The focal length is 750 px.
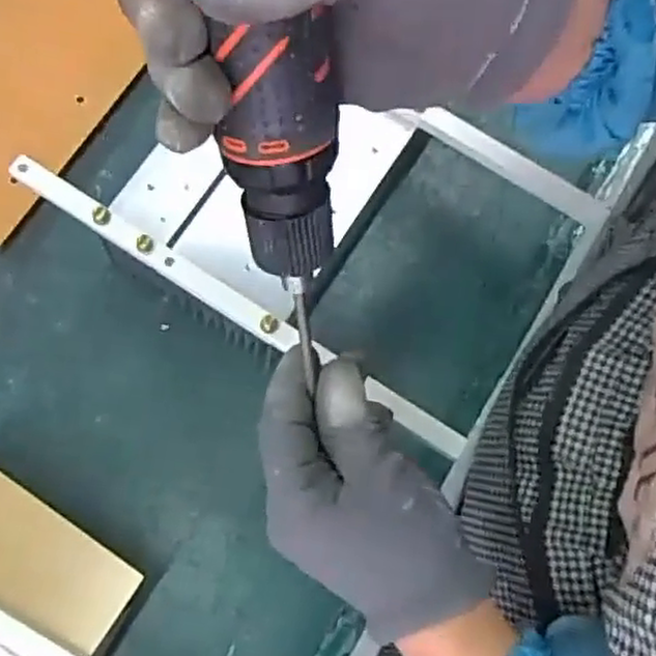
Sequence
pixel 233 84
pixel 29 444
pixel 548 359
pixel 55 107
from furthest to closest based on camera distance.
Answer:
pixel 55 107 → pixel 29 444 → pixel 548 359 → pixel 233 84

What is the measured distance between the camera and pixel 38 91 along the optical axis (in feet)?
1.580

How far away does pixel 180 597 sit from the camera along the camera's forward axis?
1.385 ft

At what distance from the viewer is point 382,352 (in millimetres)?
467

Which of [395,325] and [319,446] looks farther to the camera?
[395,325]

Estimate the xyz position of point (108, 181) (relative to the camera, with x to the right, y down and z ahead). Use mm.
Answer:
(-144, -96, 482)

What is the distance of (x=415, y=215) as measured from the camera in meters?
0.484

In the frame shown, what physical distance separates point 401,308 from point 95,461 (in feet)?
0.682

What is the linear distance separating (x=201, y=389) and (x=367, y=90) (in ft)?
0.831

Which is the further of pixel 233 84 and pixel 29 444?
pixel 29 444

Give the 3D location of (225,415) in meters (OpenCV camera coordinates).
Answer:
(-0.062, 0.053, 0.451)

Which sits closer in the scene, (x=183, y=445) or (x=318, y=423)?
(x=318, y=423)

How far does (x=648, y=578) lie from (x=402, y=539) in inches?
4.17

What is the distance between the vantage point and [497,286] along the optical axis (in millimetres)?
483

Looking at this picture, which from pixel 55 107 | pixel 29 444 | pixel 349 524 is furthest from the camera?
pixel 55 107

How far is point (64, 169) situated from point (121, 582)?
0.862 ft

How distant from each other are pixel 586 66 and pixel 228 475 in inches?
11.46

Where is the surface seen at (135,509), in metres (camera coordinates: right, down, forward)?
(-0.112, 0.105, 0.429)

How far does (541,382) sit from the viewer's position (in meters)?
0.384

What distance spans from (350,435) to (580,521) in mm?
110

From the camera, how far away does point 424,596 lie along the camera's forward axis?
0.996 feet

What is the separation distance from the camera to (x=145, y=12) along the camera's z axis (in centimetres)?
20.2

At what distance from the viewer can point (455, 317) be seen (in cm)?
47.7
